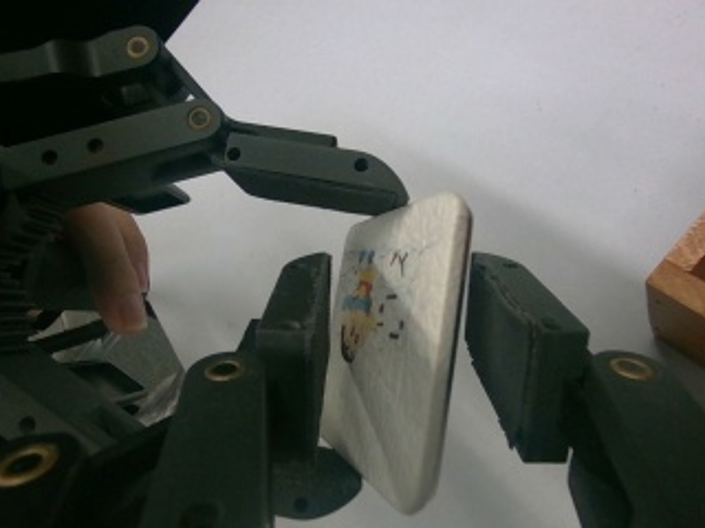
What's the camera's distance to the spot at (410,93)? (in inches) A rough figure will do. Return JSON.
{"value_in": 10}
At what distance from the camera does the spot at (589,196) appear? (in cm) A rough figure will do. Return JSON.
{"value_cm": 19}
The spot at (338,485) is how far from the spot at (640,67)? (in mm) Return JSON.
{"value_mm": 207}
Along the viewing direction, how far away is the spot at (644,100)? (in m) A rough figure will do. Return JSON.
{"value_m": 0.19}
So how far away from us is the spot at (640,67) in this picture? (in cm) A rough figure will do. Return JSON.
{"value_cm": 20}
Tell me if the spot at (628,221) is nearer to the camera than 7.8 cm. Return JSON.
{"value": false}
